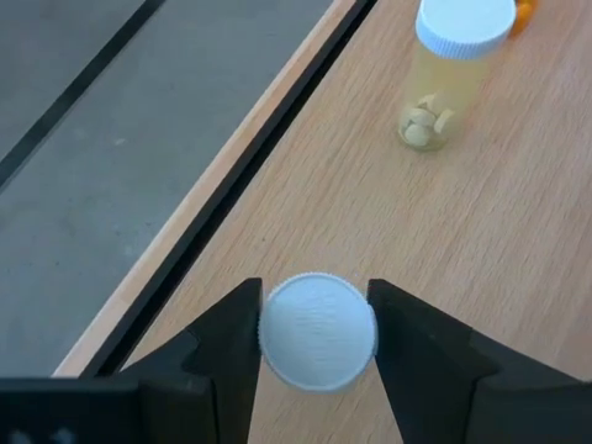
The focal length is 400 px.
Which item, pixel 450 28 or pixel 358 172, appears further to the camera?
pixel 358 172

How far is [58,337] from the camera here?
1015mm

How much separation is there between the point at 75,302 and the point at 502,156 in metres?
1.136

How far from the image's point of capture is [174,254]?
0.582 feet

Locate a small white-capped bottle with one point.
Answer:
(316,332)

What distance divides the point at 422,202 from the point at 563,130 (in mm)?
67

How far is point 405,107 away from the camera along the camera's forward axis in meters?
0.163

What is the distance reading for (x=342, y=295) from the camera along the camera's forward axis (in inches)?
3.54

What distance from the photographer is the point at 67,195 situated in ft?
3.821

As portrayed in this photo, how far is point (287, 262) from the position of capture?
155 mm

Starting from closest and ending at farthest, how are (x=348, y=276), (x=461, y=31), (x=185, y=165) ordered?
(x=461, y=31), (x=348, y=276), (x=185, y=165)

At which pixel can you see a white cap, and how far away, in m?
(465, 22), 0.114 m

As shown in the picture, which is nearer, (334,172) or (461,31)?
(461,31)

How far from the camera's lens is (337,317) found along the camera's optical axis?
0.088 meters

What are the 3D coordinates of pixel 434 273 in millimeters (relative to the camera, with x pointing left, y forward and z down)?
(-51, 150, 19)

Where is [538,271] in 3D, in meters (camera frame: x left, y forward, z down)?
(-0.088, 0.147, 0.018)

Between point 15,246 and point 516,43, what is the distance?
4.327 ft

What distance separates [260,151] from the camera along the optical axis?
0.183 metres

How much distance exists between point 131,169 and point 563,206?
1190mm
